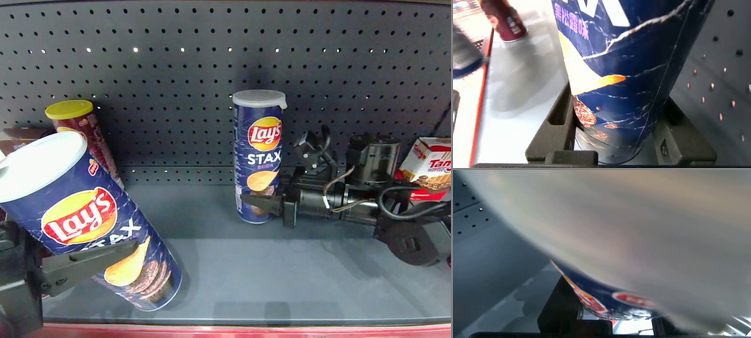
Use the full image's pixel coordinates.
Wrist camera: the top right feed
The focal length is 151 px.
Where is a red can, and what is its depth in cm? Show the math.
Location: (507, 23)
Edge pixels: (492, 23), (514, 9)
Size in pixels = √((514 − 492)² + (23 − 9)²) = 26 px
Physical size ≈ 5.7 cm
Distance from the camera = focal length × physical size / size in pixels = 151 × 5.7 / 26 = 33.1 cm
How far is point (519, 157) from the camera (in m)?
0.188
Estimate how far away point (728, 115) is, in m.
0.167
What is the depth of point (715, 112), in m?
0.180
